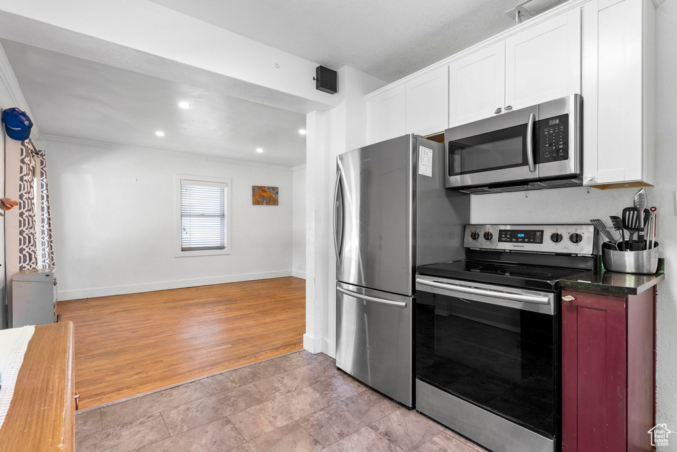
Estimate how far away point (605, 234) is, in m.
1.861
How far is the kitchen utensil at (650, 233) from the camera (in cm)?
177.1
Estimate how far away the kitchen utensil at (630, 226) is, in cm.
173.7
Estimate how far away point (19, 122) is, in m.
2.900
